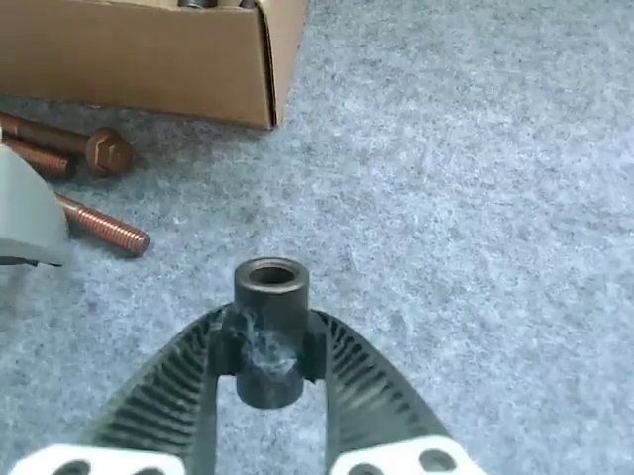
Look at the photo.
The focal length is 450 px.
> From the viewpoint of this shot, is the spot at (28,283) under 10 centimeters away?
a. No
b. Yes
a.
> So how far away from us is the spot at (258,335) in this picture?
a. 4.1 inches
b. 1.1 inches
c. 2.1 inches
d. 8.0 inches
a.
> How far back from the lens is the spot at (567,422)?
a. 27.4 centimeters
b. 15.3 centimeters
b.
